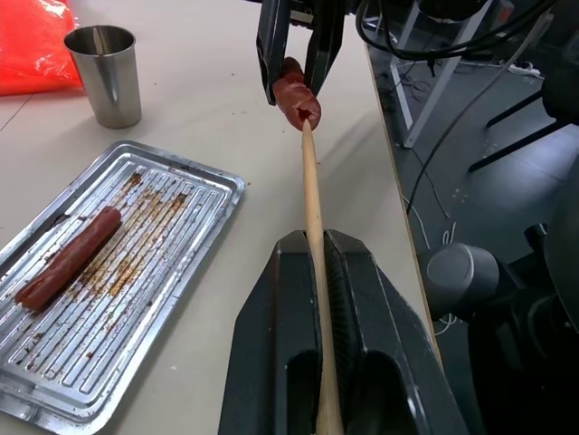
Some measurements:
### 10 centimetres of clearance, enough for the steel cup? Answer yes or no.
yes

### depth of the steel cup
roughly 32.9 centimetres

